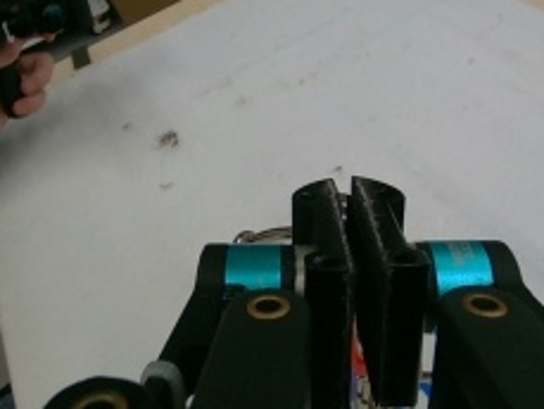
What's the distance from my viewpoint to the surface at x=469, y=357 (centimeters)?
6
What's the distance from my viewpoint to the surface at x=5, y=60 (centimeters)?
39
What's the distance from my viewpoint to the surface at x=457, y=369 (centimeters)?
6
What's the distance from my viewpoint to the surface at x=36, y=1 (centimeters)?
37
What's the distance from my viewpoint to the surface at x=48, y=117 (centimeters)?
51
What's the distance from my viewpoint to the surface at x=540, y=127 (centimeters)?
36
